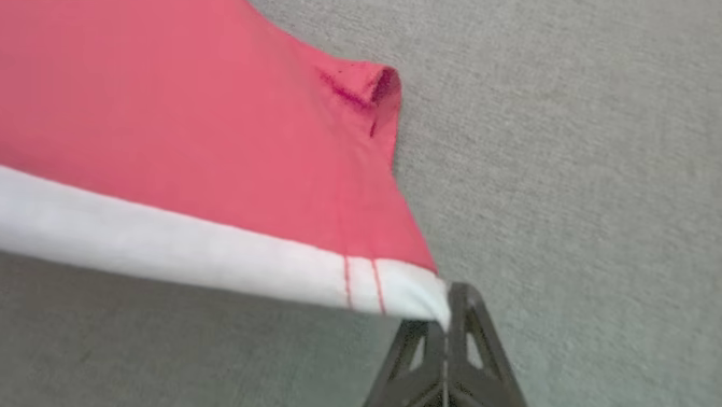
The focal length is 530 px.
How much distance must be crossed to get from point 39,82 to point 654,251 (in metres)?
0.23

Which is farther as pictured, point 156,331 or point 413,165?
point 413,165

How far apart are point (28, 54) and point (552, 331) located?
0.22 m

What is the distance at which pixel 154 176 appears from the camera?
0.18 m

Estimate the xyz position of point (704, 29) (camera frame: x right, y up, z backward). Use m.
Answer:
(0.180, 0.093, -0.265)

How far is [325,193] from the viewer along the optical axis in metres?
0.17

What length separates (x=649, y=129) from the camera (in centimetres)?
22.4

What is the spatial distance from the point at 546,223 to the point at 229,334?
12.3 cm

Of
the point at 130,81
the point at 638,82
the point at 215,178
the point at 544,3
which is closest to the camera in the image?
the point at 215,178

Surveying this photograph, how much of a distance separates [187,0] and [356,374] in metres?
0.17

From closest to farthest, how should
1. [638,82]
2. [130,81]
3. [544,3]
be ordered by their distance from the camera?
[130,81] < [638,82] < [544,3]

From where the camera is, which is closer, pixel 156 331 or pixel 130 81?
pixel 156 331

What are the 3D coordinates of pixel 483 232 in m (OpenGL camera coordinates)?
(0.047, -0.011, -0.199)

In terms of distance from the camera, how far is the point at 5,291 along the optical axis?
19.4cm

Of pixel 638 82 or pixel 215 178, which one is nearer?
pixel 215 178

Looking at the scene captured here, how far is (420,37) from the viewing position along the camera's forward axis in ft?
0.83

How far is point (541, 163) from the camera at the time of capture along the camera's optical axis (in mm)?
215

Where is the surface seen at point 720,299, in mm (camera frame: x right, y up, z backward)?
(135, -35, -180)

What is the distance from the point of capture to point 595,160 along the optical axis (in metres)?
0.21

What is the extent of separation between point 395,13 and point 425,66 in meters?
0.04

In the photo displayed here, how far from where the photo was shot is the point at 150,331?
0.18m

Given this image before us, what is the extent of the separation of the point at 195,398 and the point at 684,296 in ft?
0.58

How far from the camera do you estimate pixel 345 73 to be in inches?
8.54
